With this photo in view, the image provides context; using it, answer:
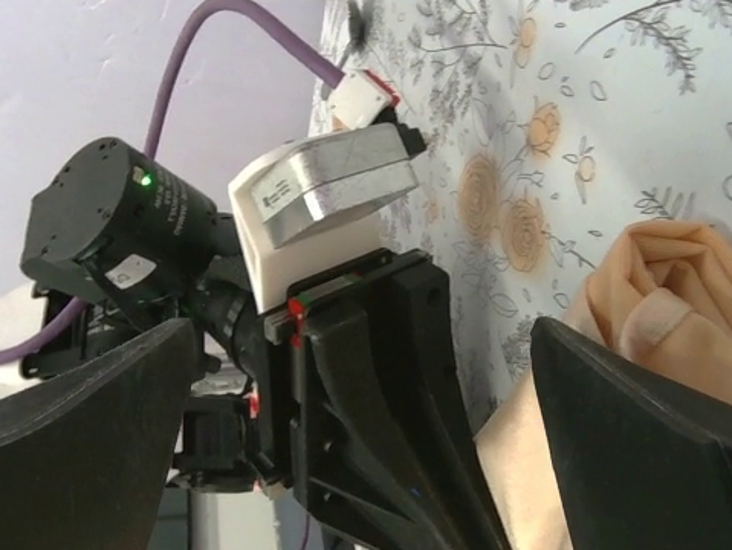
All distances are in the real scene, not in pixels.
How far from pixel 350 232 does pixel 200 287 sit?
0.084 meters

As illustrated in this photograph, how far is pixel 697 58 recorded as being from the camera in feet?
0.466

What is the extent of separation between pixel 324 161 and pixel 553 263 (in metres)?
0.086

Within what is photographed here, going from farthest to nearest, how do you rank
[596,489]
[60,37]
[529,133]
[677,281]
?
[60,37], [529,133], [677,281], [596,489]

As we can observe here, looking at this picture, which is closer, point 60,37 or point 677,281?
point 677,281

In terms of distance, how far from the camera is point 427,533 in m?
0.220

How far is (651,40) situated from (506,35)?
82 millimetres

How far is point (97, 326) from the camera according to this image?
30.7 cm

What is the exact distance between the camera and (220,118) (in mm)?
665

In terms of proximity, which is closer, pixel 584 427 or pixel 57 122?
pixel 584 427

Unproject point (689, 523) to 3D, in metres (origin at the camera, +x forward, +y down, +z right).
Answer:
(0.076, 0.031, 0.041)

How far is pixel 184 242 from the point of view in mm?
250

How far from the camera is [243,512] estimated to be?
97.49 inches

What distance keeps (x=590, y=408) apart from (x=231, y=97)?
1.999 feet

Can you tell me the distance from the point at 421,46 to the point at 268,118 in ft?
1.265

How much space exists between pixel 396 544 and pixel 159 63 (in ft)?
1.770

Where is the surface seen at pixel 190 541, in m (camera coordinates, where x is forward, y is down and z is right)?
(2.377, 1.044, -0.689)

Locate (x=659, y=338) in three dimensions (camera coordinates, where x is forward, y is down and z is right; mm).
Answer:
(121, 13, 59)

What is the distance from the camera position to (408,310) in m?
0.224

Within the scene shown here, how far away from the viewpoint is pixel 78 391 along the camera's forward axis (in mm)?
95

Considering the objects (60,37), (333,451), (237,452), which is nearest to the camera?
(333,451)

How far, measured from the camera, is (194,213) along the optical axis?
25.5cm
